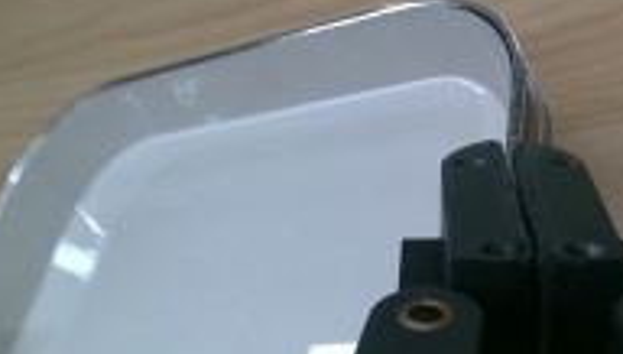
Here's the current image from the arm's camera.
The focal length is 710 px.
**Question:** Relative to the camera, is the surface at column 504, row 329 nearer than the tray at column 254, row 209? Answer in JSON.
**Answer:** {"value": true}

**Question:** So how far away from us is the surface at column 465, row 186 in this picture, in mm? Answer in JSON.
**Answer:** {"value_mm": 90}

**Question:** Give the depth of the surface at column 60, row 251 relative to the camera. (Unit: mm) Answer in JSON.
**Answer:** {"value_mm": 213}

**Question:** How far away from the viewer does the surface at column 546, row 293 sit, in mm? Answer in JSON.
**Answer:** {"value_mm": 72}

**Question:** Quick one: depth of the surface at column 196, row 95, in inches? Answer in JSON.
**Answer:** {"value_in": 8.1}

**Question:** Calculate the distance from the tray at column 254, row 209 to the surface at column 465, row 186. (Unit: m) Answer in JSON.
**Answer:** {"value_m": 0.103}

